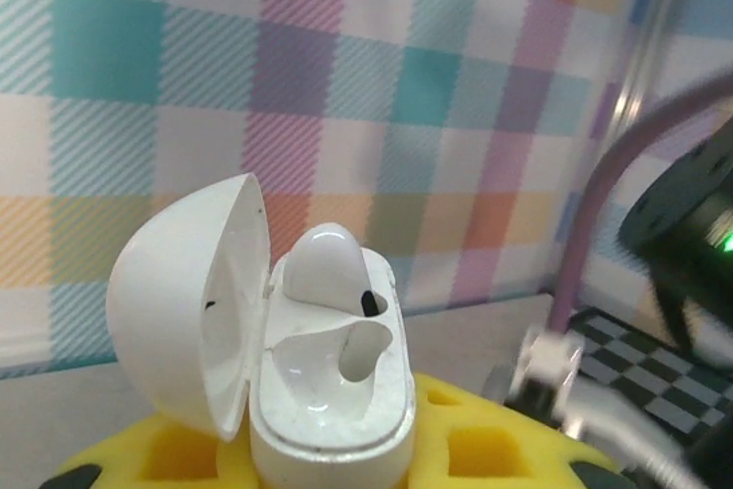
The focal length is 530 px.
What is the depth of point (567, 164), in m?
0.818
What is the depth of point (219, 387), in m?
0.061
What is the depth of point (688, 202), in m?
0.170
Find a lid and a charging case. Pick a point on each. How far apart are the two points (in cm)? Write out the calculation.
Lid: at (189, 279), depth ≈ 5.7 cm
Charging case: at (212, 343), depth ≈ 6.2 cm
Difference in the image plane ≈ 0.8 cm
Depth difference = 6.2 − 5.7 = 0.5 cm
Total distance = √(difference in the image plane² + depth difference²) = √(0.8² + 0.5²) = 0.9 cm
